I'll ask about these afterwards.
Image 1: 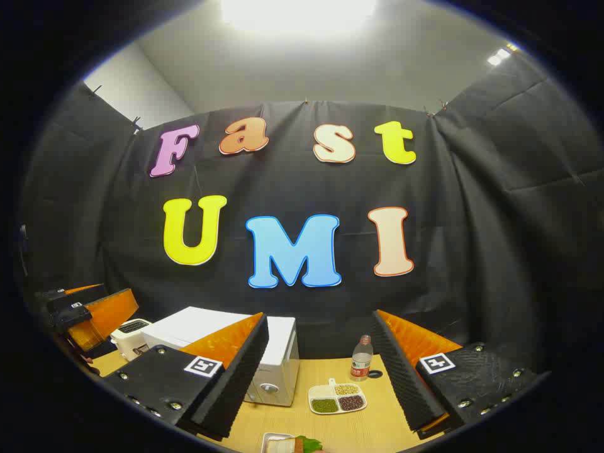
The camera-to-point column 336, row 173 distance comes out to 75 cm.
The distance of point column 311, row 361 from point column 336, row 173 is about 83 cm.
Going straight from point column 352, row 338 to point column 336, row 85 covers 230 cm.
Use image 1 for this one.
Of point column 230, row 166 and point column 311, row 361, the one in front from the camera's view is point column 311, row 361.
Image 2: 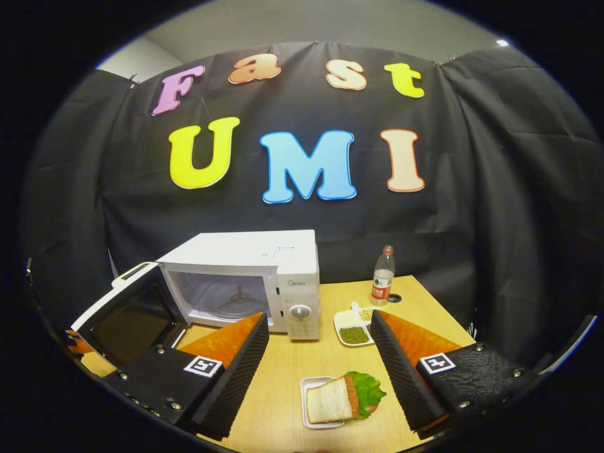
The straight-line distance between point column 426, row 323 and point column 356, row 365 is 25 cm.
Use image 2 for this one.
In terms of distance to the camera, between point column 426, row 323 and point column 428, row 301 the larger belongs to point column 428, row 301.
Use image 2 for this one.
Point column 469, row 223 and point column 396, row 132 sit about 54 cm from each other.
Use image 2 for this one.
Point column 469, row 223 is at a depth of 64 cm.
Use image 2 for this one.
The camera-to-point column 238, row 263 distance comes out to 41 cm.
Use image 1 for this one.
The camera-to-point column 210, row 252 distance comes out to 69 cm.
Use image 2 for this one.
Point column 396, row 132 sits 65 cm from the camera.
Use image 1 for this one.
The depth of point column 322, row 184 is 74 cm.
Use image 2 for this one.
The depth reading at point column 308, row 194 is 69 cm.
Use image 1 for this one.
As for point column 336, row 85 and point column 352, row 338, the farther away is point column 336, row 85.
